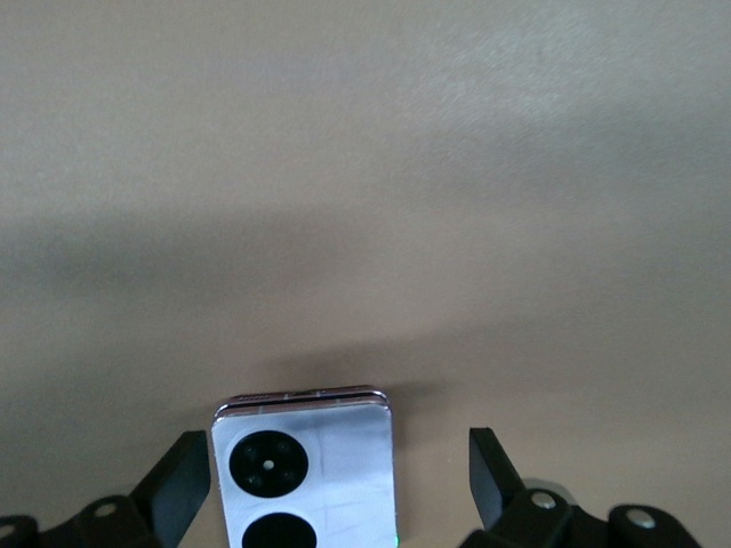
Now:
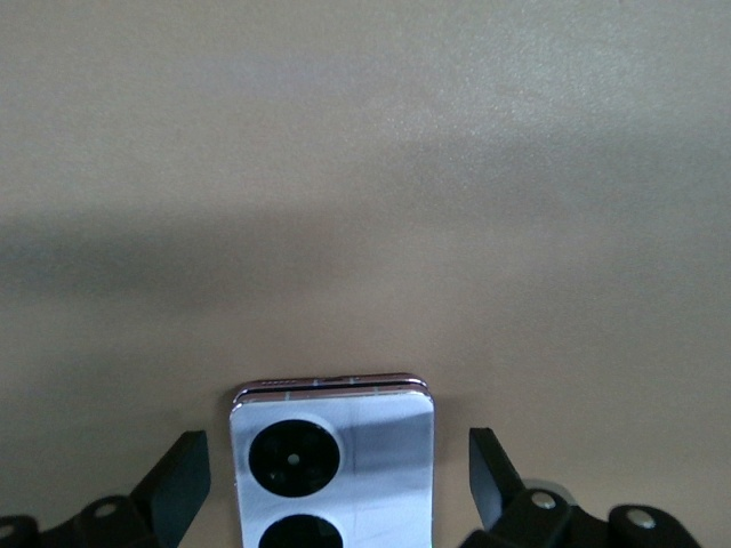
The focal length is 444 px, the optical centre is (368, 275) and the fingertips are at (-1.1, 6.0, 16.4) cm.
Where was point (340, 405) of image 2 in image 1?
[307, 416]
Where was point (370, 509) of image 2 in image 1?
[339, 506]
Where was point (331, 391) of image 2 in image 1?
[299, 404]
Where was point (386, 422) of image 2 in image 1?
[348, 431]
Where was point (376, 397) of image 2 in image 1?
[338, 409]
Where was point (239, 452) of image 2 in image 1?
[220, 460]
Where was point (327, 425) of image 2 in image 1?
[296, 434]
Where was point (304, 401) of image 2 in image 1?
[275, 414]
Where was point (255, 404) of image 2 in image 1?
[232, 418]
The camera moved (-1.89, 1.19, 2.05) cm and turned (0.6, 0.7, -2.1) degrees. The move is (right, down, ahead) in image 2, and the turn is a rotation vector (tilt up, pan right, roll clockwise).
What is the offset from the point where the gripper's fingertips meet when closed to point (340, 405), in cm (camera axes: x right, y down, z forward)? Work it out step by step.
Same point in image 1: (307, 416)
Lens distortion: small
With the camera's turn undone = (307, 416) rotated by (-0.6, -0.7, 2.1) degrees = (296, 419)
Shift in x = 296 - 340 = -44 px
Pixels from centre = 296 - 368 = -72 px
Depth = (focal length * move right - pixels from centre * move ahead) / shift = (444 * (-1.89) - (-72) * 2.05) / (-44) = (-839.16 - (-147.6)) / (-44) = -691.56 / (-44) = 15.7 cm
Right of the camera = (x - centre x) * depth / focal length = (340 - 368) * 15.7 / 444 = -1.0 cm
Down from the camera = (y - centre y) * depth / focal length = (405 - 275) * 15.7 / 444 = 4.6 cm
From the fingertips = (right, down, depth) - fingertips = (-1.0, 4.6, 15.7) - (-1.1, 6.0, 16.4) = (0.1, -1.4, -0.7) cm
Would closing now pinch that exact spot? maybe
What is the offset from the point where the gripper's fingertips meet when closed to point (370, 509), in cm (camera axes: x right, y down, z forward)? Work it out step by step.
Same point in image 1: (339, 506)
Lens distortion: small
With the camera's turn undone = (339, 506) rotated by (-0.6, -0.7, 2.1) degrees = (325, 511)
Shift in x = 325 - 370 = -45 px
Pixels from centre = 325 - 368 = -43 px
Depth = (focal length * move right - pixels from centre * move ahead) / shift = (444 * (-1.89) - (-43) * 2.05) / (-45) = (-839.16 - (-88.15)) / (-45) = -751.01 / (-45) = 16.7 cm
Right of the camera = (x - centre x) * depth / focal length = (370 - 368) * 16.7 / 444 = 0.1 cm
Down from the camera = (y - centre y) * depth / focal length = (509 - 275) * 16.7 / 444 = 8.8 cm
From the fingertips = (right, down, depth) - fingertips = (0.1, 8.8, 16.7) - (-1.1, 6.0, 16.4) = (1.2, 2.8, 0.3) cm
Would closing now pinch that exact spot? no
